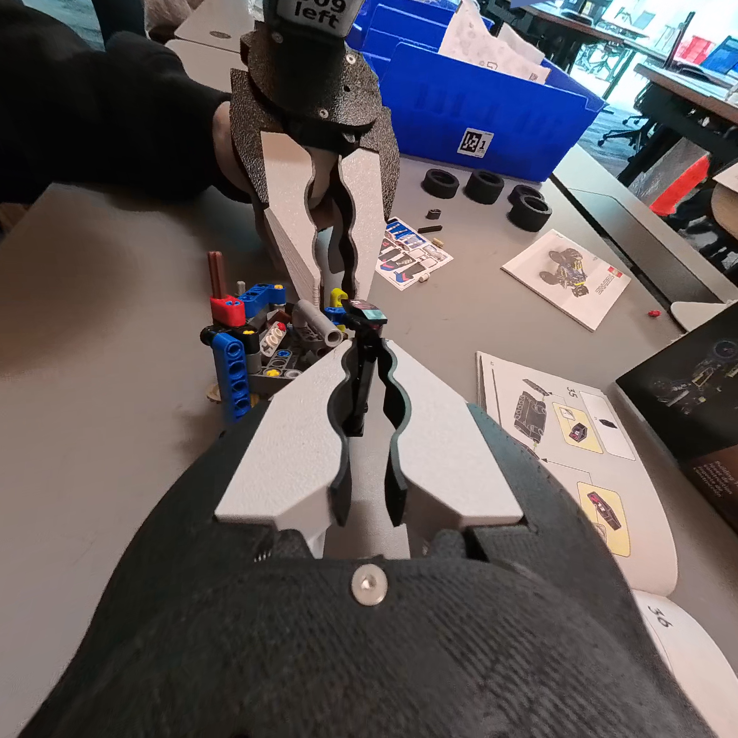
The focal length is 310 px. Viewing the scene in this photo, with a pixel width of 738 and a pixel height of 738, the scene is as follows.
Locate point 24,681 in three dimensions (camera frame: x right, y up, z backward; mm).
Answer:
(-116, -105, -105)

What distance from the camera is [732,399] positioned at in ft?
0.612

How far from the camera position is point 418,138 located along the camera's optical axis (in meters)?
0.405

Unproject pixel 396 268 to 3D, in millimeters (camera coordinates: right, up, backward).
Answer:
(25, 89, -276)

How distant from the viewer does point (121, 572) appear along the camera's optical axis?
55mm

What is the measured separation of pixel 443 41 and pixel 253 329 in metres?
0.593

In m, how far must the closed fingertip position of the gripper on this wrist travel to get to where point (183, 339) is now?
0.121

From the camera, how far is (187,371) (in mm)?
180

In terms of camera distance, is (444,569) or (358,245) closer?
(444,569)

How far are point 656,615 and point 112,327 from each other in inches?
12.76

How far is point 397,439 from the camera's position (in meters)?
0.082

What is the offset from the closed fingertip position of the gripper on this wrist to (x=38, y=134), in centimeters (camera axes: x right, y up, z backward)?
(-22.8, 14.7, -6.1)

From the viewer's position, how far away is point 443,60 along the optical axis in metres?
0.338

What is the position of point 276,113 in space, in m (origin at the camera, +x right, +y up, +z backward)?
(-0.048, 0.133, -0.161)

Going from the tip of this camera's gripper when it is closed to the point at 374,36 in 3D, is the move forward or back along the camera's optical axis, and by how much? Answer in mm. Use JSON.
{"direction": "forward", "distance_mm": 305}

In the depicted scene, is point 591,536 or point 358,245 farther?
point 358,245

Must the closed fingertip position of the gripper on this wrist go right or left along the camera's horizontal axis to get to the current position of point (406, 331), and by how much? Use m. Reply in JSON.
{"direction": "right", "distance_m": 0.029}

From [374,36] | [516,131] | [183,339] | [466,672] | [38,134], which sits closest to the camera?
[466,672]

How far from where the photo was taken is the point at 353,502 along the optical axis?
0.159 meters

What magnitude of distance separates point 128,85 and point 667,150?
8.768 feet

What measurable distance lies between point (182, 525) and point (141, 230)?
259mm

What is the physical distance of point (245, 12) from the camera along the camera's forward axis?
26.29 inches

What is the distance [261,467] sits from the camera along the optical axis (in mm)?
73

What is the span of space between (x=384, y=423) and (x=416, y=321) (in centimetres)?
9.4

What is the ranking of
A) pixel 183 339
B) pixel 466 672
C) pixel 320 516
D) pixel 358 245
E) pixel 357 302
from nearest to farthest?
pixel 466 672 < pixel 320 516 < pixel 357 302 < pixel 358 245 < pixel 183 339

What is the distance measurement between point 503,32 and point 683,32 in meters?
4.147

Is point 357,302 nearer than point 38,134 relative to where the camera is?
Yes
